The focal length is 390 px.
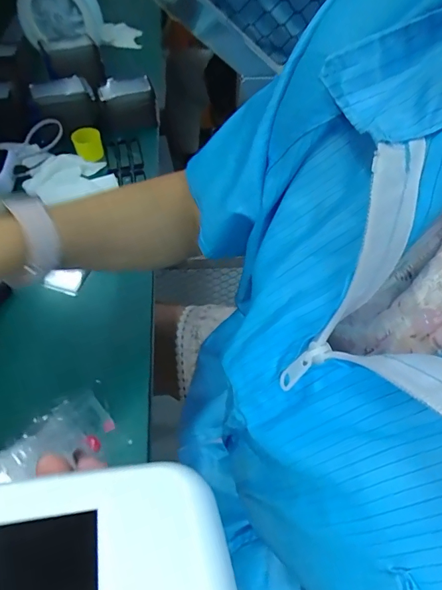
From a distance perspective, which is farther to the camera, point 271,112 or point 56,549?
point 271,112

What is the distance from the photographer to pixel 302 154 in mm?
219

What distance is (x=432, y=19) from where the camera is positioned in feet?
0.53

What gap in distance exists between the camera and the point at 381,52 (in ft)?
0.57

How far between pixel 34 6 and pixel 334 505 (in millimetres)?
932

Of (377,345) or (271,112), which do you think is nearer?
(377,345)

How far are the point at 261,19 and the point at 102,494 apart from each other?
413 millimetres

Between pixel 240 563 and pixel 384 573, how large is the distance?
235 mm

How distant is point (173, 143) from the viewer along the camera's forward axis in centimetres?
162.2

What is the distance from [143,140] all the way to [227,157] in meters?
0.39

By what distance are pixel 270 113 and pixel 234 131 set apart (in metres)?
0.05

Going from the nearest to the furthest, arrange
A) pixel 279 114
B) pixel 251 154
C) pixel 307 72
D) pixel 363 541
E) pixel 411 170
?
1. pixel 411 170
2. pixel 363 541
3. pixel 307 72
4. pixel 279 114
5. pixel 251 154

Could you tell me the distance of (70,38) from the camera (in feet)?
2.42

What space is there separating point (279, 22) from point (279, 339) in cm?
32.7

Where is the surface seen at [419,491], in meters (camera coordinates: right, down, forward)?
(0.078, 0.078, 0.154)

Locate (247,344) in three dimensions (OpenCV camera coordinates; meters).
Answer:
(0.017, 0.030, 0.240)

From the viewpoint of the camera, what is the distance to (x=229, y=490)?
386mm

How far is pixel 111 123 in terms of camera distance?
1.971ft

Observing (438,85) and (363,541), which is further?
(363,541)

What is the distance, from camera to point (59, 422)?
357mm

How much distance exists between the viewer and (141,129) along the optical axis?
2.093 ft

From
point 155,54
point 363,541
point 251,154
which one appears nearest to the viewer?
point 363,541

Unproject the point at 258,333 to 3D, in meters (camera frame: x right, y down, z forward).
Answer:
(0.022, 0.023, 0.232)
